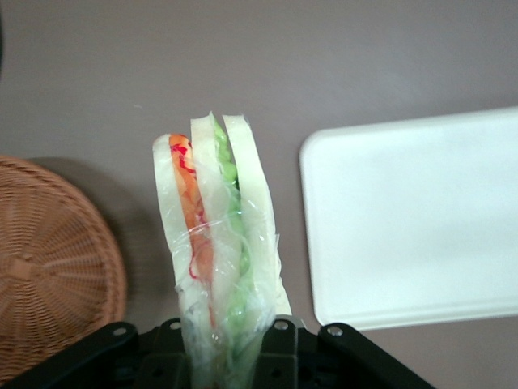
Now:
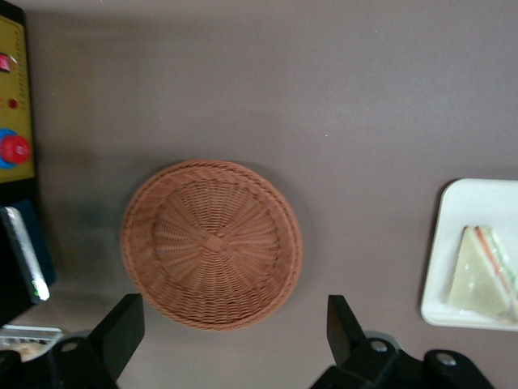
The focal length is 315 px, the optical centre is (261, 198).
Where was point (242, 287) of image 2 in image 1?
[76, 322]
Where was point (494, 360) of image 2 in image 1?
[427, 364]
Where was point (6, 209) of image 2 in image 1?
out of view
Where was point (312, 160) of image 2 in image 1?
[125, 140]
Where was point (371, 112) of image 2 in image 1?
[184, 64]
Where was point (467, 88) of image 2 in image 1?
[296, 14]
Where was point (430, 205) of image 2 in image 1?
[290, 173]
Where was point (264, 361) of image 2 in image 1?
out of view
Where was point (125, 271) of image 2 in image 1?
out of view
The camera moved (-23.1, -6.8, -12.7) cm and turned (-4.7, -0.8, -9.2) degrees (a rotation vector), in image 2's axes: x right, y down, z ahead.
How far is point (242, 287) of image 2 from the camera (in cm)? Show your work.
In image 1: (76, 322)
Lens distortion: small
Corrected for the turn = (76, 322) rotated by (4.7, 0.8, 9.2) degrees = (71, 263)
Disparity in x = 71 - 242 = -171 px
Pixels from centre = 71 - 261 = -190 px
Depth = (focal length × move right - pixels from centre × move ahead) / disparity = (315 × (-23.1) - (-190) × (-12.7)) / (-171) = (-7276.5 - 2413) / (-171) = -9689.5 / (-171) = 56.7 cm
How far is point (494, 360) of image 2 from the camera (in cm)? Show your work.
In image 1: (427, 364)
Lens distortion: small
Corrected for the turn = (427, 364) rotated by (4.7, 0.8, 9.2) degrees = (400, 357)
Disparity in x = 400 - 494 = -94 px
Pixels from centre = 400 - 261 = 139 px
Depth = (focal length × move right - pixels from centre × move ahead) / disparity = (315 × (-23.1) - 139 × (-12.7)) / (-94) = (-7276.5 - (-1765.3)) / (-94) = -5511.2 / (-94) = 58.6 cm
